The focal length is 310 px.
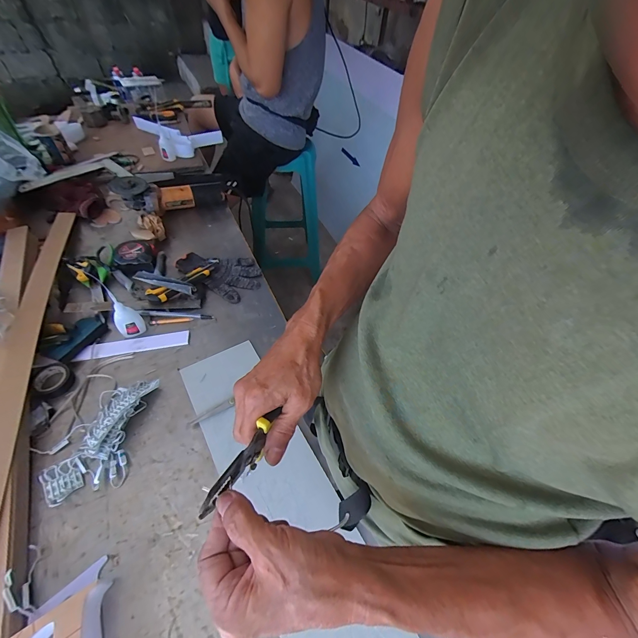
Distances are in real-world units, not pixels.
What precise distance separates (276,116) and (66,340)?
99.2 centimetres

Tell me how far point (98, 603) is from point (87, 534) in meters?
0.093

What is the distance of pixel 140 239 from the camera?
733 mm

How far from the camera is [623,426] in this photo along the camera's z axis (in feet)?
0.513

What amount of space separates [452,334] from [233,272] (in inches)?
23.58

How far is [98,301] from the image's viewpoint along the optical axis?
2.111 feet

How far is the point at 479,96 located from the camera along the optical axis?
0.192 m

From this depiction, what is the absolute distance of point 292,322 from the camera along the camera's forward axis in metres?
0.338

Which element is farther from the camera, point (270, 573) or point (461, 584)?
point (461, 584)

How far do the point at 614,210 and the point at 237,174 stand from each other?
3.458 ft

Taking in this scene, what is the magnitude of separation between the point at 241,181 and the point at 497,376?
1.093m

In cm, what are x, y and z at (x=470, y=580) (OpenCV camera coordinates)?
(11.3, 19.5, 22.9)

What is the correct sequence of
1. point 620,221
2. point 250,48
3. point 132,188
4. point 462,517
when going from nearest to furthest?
point 620,221
point 462,517
point 132,188
point 250,48

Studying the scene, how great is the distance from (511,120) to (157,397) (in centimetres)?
58.9

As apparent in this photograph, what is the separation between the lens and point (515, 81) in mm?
167

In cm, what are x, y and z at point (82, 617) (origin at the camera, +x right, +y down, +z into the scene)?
(-25.5, 32.2, 33.1)

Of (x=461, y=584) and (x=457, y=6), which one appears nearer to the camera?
(x=457, y=6)

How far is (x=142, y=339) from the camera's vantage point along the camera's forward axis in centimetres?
59.5

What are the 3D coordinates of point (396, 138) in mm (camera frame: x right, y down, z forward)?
(80, -186, 316)

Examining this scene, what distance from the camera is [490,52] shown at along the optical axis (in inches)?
7.27

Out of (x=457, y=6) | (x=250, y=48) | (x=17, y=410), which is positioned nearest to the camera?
(x=457, y=6)

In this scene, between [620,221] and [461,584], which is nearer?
[620,221]

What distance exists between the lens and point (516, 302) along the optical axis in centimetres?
17.8
